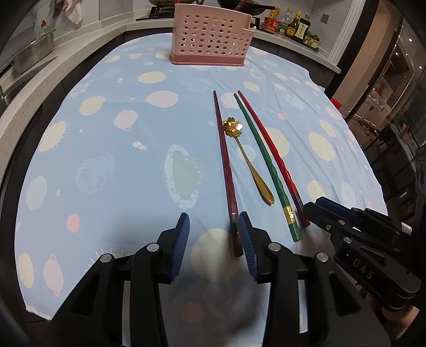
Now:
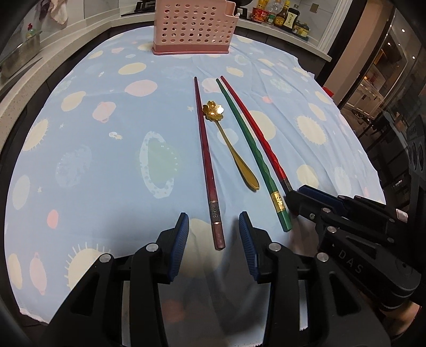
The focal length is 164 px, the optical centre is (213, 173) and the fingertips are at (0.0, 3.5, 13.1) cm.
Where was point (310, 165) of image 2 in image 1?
[319, 181]
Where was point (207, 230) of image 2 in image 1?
[228, 239]
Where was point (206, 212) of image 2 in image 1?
[226, 222]
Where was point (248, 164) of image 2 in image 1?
[264, 180]
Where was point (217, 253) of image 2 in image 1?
[235, 260]
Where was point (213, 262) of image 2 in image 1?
[232, 268]
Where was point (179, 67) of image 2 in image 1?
[198, 79]
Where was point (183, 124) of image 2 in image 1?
[205, 139]
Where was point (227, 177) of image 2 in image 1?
[246, 192]
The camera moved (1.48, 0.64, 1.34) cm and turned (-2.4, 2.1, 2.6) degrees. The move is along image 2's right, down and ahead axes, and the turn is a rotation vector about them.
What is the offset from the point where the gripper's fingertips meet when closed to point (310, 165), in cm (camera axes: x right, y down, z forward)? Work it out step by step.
Match in image 1: (319, 181)
Lens distortion: too large to triangulate
Estimated depth ~ 18.5 cm
Right of the camera ~ 12.6 cm
Down from the camera ~ -1.0 cm
From the fingertips = (right, down, depth) - fingertips = (12.6, -1.0, 18.5) - (0.0, 3.5, 13.1) = (12.6, -4.5, 5.4) cm
Would the fingertips close on that exact spot? no
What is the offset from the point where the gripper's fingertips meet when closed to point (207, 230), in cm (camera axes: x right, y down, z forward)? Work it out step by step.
Match in image 1: (228, 239)
Lens distortion: small
Without the rotation = (228, 239) rotated by (2.4, -2.1, -2.6) degrees = (225, 230)
Parallax in x = 225 - 207 = 18 px
Pixels from centre = 225 - 213 = 12 px
Depth = (focal length * move right - pixels from centre * move ahead) / parallax = (164 * 1.48 - 12 * 1.34) / 18 = (242.72 - 16.08) / 18 = 226.64 / 18 = 12.6 cm
Right of the camera ~ -0.4 cm
Down from the camera ~ 4.6 cm
From the fingertips = (right, down, depth) - fingertips = (-0.4, 4.6, 12.6) - (0.0, 3.5, 13.1) = (-0.4, 1.1, -0.5) cm
Would the fingertips close on that exact spot? yes
